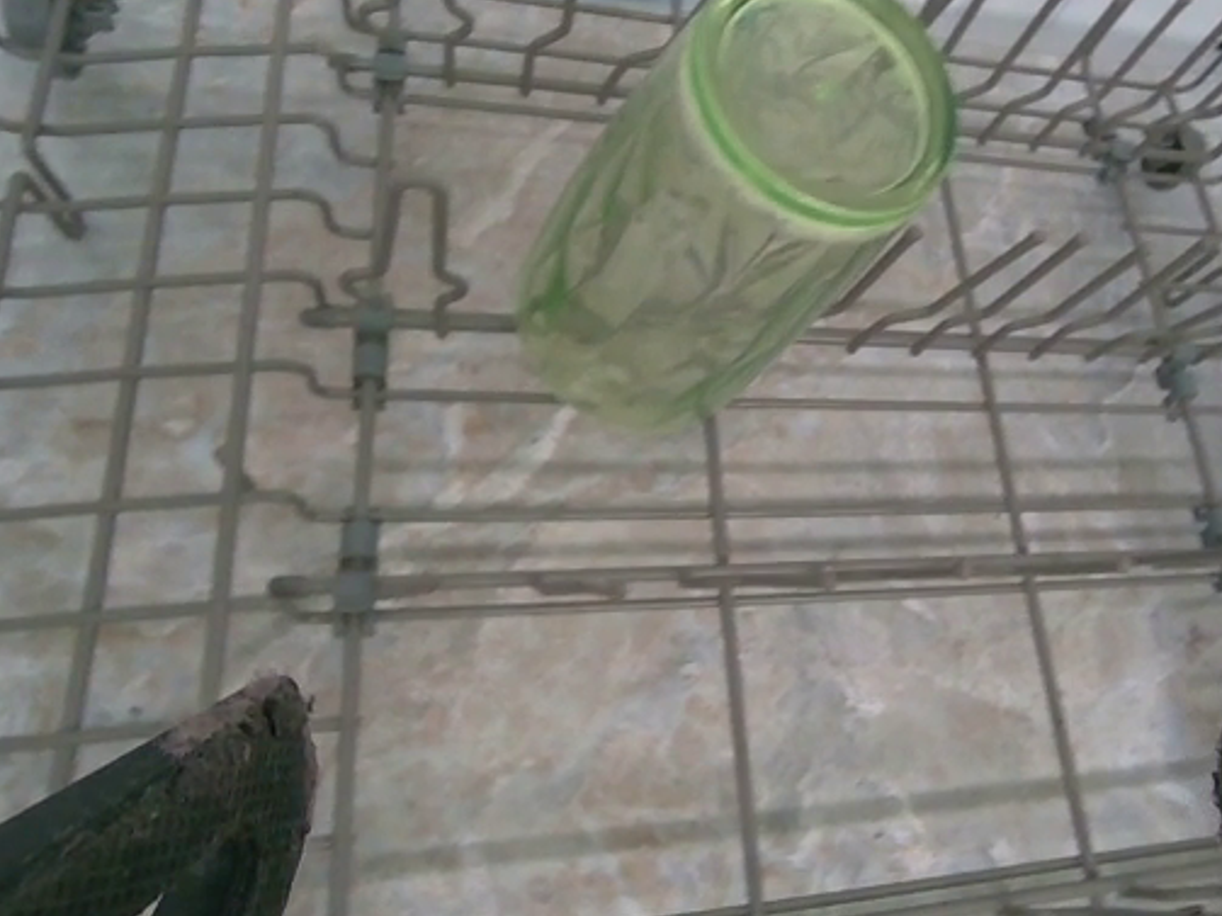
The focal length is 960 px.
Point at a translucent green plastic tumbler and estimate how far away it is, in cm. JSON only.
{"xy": [783, 142], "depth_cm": 19.1}
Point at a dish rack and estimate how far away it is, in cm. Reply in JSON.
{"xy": [188, 372], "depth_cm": 28.7}
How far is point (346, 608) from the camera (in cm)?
26.4
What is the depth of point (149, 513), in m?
0.292
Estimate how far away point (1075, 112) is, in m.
0.484
